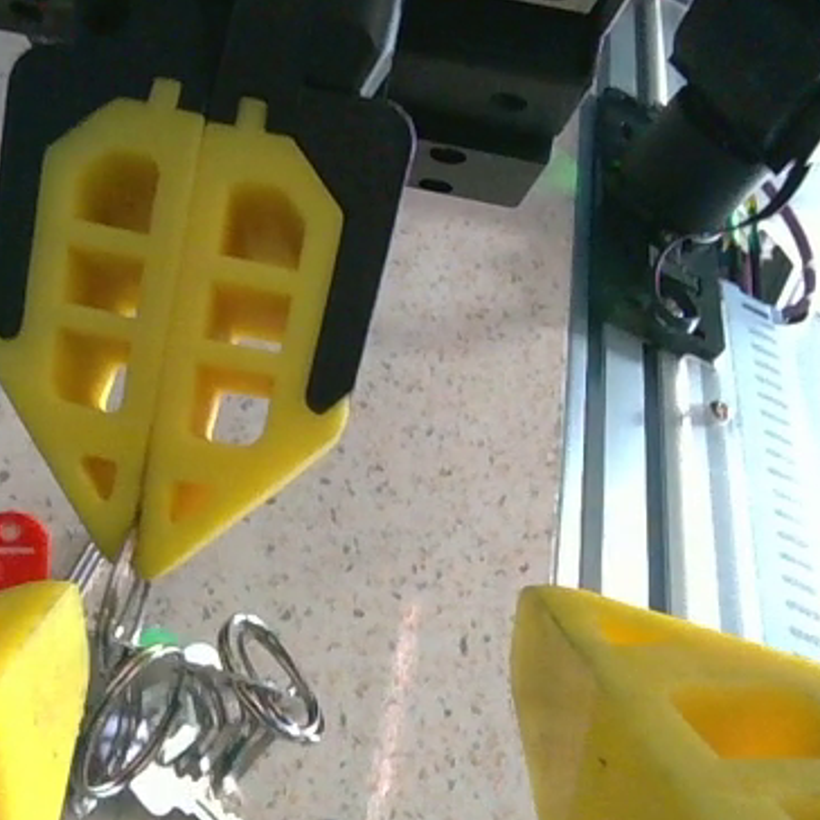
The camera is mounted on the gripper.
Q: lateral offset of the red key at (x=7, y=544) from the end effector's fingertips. Left by 8.4 centimeters
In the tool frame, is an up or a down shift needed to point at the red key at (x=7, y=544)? Down
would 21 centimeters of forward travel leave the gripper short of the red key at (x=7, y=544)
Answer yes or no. No
